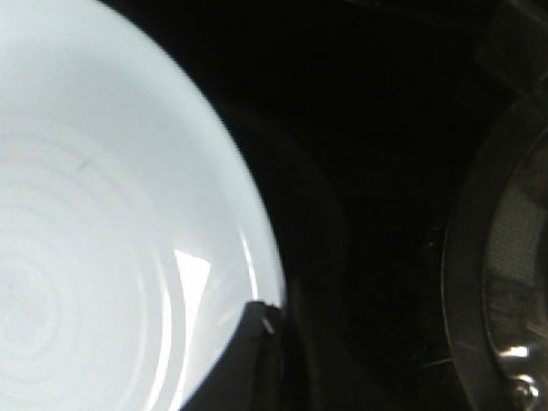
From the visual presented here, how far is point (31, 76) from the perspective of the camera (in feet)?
0.483

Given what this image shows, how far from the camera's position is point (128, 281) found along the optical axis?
149 millimetres

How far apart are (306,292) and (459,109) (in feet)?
0.273

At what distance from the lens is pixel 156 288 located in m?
0.147

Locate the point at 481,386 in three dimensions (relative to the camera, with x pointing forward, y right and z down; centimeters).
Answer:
(17.8, 6.6, 5.8)

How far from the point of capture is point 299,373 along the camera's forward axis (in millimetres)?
90

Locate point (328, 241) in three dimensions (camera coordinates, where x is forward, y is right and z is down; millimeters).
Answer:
(195, 19, 13)

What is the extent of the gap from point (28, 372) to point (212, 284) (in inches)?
2.46

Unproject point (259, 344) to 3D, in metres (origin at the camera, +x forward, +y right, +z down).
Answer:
(0.093, -0.002, 0.023)

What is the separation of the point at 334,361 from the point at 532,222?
113 mm

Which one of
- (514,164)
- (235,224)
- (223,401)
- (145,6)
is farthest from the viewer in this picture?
(145,6)

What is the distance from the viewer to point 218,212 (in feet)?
0.443

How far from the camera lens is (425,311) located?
18.9 cm

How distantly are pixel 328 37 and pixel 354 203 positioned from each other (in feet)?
0.200

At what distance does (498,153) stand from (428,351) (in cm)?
7.0

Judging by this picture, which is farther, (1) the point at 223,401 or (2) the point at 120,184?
(2) the point at 120,184

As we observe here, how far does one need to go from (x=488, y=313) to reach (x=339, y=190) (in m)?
0.063

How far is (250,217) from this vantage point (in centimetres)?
13.0

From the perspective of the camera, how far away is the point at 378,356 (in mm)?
193

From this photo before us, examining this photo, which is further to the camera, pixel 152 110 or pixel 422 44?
pixel 422 44

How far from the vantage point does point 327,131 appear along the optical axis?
19.6cm

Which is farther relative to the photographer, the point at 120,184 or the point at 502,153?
the point at 502,153

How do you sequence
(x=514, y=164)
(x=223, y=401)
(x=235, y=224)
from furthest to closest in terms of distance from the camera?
(x=514, y=164) > (x=235, y=224) > (x=223, y=401)
